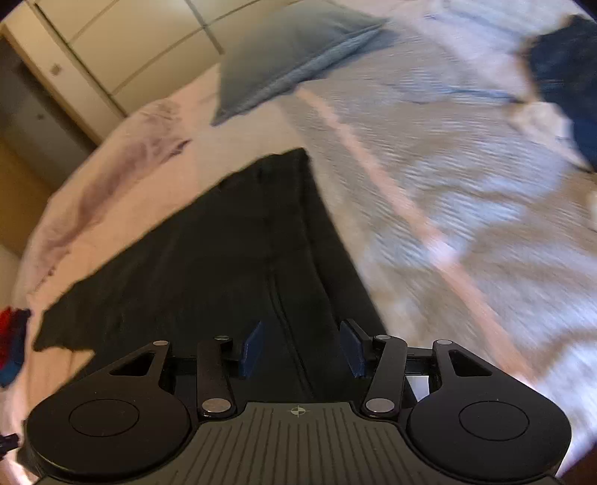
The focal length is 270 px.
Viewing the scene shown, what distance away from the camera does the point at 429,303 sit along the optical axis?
0.676 feet

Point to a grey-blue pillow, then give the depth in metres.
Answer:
(291,49), 0.473 metres

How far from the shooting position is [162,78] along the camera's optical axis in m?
1.527

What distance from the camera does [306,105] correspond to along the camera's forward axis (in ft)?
1.478

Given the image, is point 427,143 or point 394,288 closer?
point 394,288

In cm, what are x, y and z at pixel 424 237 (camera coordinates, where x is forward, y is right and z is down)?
(24.2, 12.1, -2.2)

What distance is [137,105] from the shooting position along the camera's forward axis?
5.232ft

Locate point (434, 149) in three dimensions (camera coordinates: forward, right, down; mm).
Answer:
(288, 167, -135)

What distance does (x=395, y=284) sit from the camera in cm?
23.1

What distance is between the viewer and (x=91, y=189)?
0.624m

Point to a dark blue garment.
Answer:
(567, 75)

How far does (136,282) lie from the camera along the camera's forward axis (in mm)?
371

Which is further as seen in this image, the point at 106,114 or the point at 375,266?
the point at 106,114

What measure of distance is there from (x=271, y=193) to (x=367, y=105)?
0.235m

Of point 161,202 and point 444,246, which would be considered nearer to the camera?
point 444,246

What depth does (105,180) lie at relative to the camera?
0.626m

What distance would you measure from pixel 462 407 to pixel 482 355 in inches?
5.77

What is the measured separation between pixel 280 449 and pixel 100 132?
2.405 meters

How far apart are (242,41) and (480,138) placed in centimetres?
63.6
